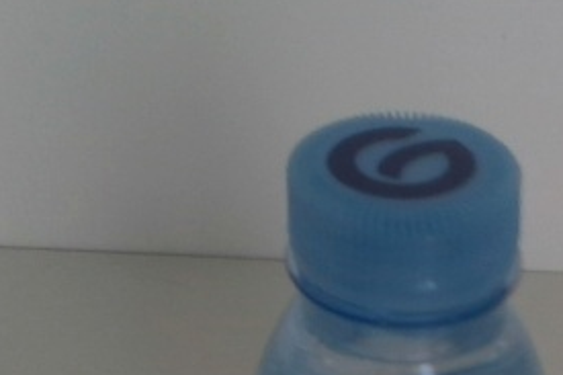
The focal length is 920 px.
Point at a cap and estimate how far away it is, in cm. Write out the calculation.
Pixel: (402, 181)
Endpoints: (289, 220), (518, 220)
Span in pixels = 518 - 289 = 229 px
True span ~ 9.5 cm
Depth = focal length * true span / span in pixels = 920 * 9.5 / 229 = 38.2 cm
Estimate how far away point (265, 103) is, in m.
0.353
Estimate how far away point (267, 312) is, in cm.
36.3
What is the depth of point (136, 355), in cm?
33.8
